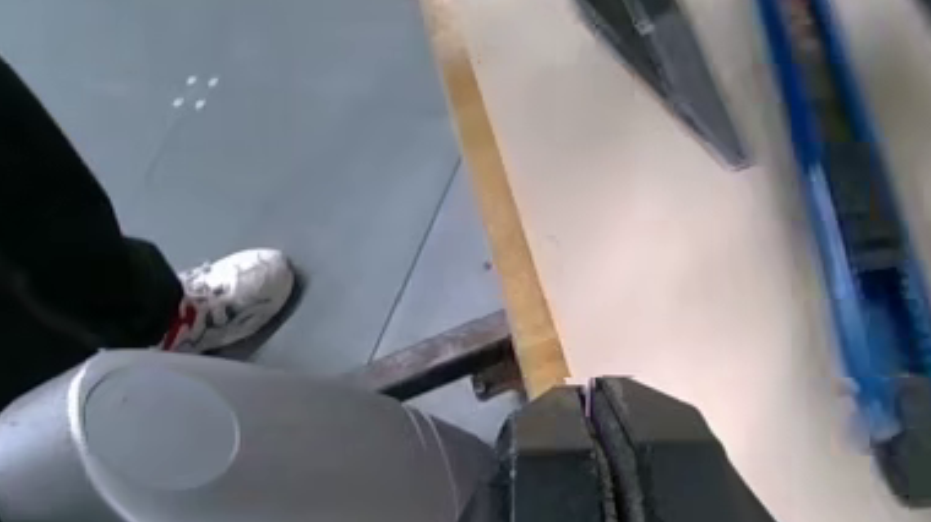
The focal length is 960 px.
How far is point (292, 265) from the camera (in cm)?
111.6
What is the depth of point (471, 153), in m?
0.190
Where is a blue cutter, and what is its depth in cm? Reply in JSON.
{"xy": [890, 339], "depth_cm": 14.7}
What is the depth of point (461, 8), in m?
0.206
